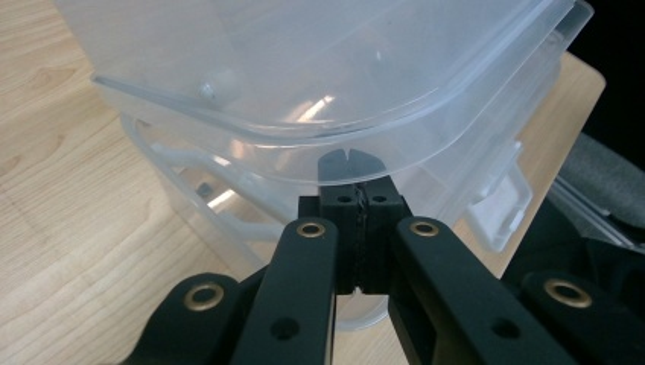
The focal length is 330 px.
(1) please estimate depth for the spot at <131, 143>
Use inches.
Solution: ~11.2 inches.
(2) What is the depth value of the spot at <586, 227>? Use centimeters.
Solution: ~114.7 centimeters.
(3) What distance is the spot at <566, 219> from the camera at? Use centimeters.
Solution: ~44.6 centimeters.
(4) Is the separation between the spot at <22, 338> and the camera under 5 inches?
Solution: Nope.
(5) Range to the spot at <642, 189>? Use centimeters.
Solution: ~130.0 centimeters.
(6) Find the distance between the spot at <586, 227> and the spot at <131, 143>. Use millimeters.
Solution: ~1410 millimeters.
